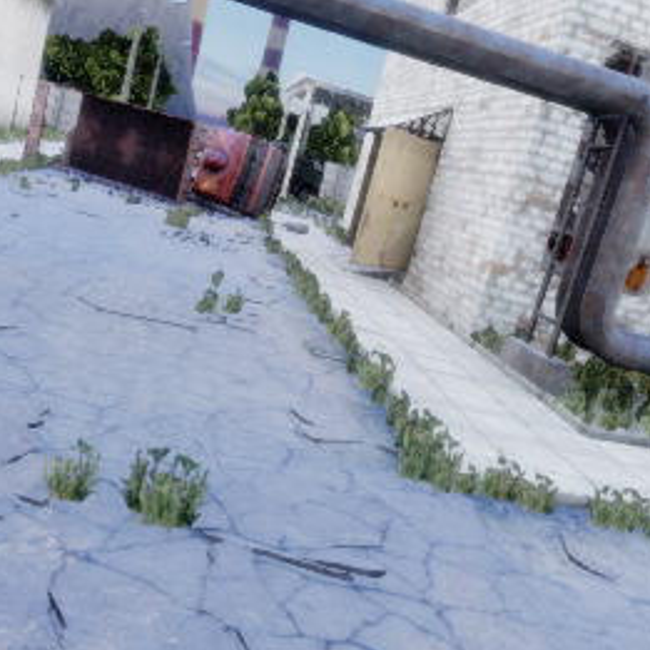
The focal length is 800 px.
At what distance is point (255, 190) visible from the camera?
107 ft

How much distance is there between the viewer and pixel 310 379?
10439 millimetres

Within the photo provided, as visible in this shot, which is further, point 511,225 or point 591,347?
point 511,225

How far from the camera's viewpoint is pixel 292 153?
171 feet

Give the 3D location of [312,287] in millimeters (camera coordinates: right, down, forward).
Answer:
(-242, -776, 16852)

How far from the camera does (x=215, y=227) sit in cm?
2597

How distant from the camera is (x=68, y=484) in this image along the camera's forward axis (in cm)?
555

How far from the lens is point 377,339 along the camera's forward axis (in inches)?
567

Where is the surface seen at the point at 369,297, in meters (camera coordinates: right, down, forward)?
(1.13, -0.66, 19.59)

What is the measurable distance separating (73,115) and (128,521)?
6682cm

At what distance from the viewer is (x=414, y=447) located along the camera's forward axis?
27.1 feet

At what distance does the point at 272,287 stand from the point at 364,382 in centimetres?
669

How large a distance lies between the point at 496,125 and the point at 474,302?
179 inches

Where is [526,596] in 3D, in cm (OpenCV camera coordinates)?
(152, 205, 593)

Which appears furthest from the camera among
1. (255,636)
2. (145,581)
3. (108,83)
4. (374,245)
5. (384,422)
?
(108,83)

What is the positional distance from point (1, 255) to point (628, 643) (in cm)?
1095

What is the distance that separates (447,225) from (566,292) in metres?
8.02

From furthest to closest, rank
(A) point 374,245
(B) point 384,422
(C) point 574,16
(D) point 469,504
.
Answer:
(A) point 374,245, (C) point 574,16, (B) point 384,422, (D) point 469,504

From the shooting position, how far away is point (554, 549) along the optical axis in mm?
6966

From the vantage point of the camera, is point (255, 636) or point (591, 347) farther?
point (591, 347)

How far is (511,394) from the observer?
506 inches

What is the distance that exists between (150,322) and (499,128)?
37.1 feet

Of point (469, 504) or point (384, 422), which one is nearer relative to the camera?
point (469, 504)
